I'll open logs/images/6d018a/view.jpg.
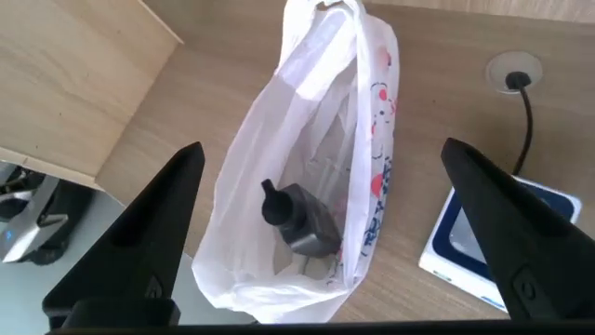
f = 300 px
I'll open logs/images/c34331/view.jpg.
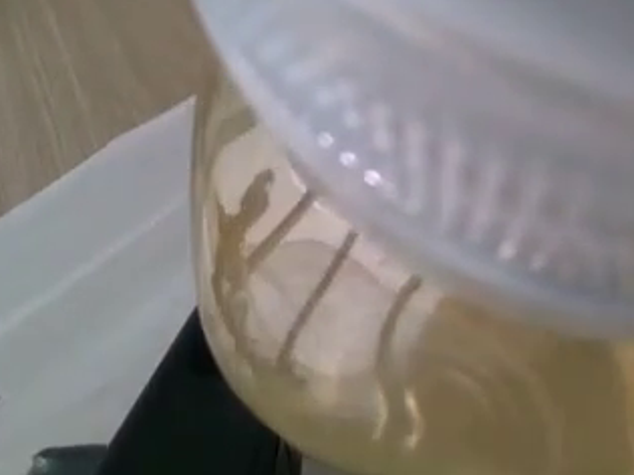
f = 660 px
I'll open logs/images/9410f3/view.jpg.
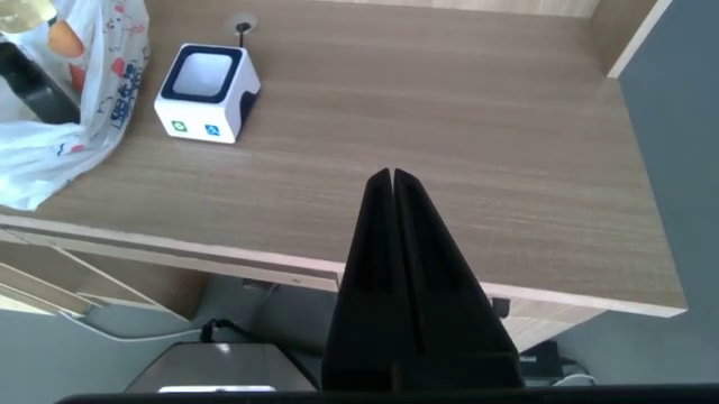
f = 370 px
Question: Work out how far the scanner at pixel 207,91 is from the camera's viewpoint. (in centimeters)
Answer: 45.1 cm

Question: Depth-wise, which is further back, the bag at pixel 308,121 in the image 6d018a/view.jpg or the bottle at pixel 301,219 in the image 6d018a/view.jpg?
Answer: the bag

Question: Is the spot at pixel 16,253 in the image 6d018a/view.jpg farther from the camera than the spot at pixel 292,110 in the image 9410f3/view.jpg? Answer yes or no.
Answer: yes

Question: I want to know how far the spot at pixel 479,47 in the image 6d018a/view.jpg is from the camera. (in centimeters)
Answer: 39.2 cm

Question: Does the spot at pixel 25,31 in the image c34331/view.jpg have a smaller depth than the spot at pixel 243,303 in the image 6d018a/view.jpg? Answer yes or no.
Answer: no

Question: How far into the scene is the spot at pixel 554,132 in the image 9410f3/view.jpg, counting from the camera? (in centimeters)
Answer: 48.5 cm

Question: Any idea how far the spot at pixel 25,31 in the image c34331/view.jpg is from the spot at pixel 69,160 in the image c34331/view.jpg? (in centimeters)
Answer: 13.6 cm

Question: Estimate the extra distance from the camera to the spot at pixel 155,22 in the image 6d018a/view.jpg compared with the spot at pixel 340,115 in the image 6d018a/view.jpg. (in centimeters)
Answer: 15.7 cm

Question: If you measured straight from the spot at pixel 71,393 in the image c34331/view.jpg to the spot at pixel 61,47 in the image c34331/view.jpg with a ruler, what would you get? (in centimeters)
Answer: 27.3 cm

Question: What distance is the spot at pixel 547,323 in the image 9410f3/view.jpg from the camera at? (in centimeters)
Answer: 50.4 cm

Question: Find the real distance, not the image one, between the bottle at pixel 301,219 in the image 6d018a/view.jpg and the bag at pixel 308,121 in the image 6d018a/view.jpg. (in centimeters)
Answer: 18.6 cm

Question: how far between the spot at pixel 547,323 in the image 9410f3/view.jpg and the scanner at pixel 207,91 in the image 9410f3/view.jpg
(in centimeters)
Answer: 54.5 cm

